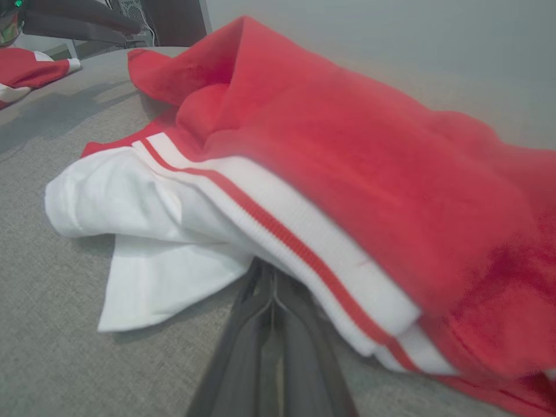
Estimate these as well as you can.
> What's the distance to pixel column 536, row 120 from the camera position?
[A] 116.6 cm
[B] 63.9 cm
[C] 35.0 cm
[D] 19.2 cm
D
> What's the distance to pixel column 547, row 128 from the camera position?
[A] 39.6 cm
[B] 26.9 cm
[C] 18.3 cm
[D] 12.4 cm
C
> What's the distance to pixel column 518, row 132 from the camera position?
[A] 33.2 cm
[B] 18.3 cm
B
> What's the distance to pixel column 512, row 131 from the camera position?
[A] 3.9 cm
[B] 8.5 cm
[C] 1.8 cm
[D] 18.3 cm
D
